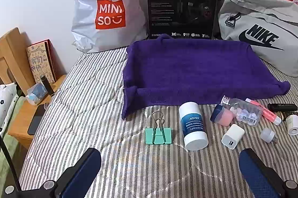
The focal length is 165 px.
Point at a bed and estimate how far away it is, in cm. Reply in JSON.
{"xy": [146, 197], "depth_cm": 20.0}
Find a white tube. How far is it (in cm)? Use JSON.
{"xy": [193, 126], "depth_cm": 24.5}
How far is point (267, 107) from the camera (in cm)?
31.3
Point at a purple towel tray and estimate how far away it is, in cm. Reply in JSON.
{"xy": [195, 69], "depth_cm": 39.4}
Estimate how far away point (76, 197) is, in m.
0.067
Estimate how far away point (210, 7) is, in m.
0.436
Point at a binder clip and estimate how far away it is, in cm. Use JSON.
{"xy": [158, 130], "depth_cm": 26.1}
